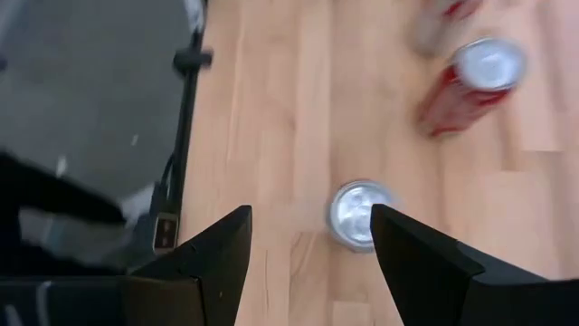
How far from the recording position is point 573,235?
1.059 feet

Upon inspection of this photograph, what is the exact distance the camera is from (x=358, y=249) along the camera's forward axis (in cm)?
24.6

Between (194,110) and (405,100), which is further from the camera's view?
(194,110)

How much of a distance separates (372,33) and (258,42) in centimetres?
16.6

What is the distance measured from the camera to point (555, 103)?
0.361 m

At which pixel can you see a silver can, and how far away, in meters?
(361, 215), 0.243 meters

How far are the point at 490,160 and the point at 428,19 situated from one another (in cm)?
18.6

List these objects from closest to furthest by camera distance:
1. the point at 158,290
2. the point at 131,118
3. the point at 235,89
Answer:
1. the point at 158,290
2. the point at 235,89
3. the point at 131,118

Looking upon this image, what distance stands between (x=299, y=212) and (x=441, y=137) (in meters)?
0.195

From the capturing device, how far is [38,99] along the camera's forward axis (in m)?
1.521

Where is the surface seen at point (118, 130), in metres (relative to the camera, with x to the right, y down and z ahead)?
(-0.815, -0.166, 1.405)

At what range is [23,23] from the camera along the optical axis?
5.499 ft

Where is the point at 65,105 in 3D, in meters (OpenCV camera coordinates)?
(-1.135, -0.306, 1.487)

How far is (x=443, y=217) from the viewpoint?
345 mm

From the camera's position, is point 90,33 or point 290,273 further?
point 90,33

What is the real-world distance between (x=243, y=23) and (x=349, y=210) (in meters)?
0.348

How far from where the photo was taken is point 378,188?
24.9cm

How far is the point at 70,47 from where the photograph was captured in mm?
1582
